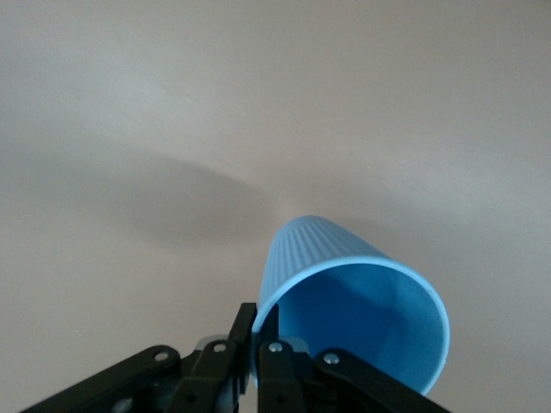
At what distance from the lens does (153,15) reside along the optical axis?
0.28 meters

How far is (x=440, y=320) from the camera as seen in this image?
0.470 feet

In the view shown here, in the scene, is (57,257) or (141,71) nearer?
(141,71)

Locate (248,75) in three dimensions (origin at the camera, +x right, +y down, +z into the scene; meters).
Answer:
(-0.026, -0.117, 0.288)

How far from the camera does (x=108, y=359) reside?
332 mm

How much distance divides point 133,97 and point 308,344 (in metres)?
0.24

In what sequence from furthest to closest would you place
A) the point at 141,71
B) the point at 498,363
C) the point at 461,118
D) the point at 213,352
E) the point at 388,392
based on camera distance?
the point at 498,363 > the point at 461,118 > the point at 141,71 > the point at 213,352 > the point at 388,392

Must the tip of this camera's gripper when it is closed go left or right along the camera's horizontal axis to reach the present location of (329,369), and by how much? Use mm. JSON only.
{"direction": "right", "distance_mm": 26}

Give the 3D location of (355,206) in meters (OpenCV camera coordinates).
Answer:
(0.073, -0.004, 0.315)

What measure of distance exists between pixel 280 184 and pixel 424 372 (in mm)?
199

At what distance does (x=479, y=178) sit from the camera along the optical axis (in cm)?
31.7

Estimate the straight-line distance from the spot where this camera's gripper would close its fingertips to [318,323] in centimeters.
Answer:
7.1

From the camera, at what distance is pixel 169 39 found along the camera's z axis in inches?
11.00

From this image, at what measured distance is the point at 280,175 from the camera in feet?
1.00

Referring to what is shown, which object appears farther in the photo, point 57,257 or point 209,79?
point 57,257

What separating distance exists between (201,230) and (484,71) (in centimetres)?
29.5

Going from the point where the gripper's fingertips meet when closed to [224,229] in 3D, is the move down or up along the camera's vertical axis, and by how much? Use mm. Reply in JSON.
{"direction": "up", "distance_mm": 44}

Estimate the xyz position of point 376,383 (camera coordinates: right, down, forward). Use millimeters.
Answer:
(29, 51, 98)

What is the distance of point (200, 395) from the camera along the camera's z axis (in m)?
0.09

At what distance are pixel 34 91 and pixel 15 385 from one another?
0.28 metres

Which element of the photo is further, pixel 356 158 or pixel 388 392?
pixel 356 158

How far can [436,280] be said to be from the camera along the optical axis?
0.34 m

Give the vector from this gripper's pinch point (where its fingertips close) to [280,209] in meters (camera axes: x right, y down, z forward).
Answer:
(0.012, -0.063, 0.148)

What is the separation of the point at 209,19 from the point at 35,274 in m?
0.28

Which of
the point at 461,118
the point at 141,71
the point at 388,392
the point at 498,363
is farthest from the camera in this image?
the point at 498,363

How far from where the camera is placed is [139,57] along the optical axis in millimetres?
281

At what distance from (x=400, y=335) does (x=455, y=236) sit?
19.7 centimetres
